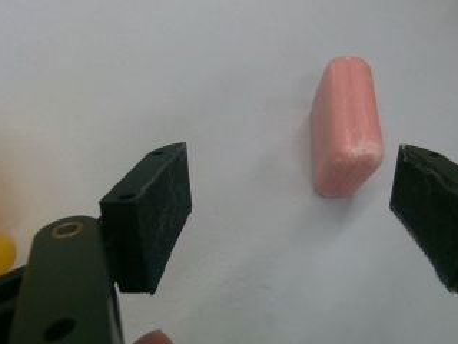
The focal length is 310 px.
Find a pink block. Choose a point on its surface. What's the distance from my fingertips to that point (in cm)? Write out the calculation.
Where the fingertips would meet: pixel (285, 158), depth ≈ 10.8 cm
Pink block: pixel (345, 126), depth ≈ 16.7 cm
Forward = object depth − fingertip depth = 16.7 − 10.8 = 5.9 cm
Right of the fingertips ≈ 3.5 cm
Down from the fingertips ≈ -2.0 cm
Distance = √(forward² + right² + down²) = √(5.9² + 3.5² + (-2.0)²) = 7.1 cm
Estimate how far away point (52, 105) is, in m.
0.22
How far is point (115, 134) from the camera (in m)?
0.21
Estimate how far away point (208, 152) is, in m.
0.21
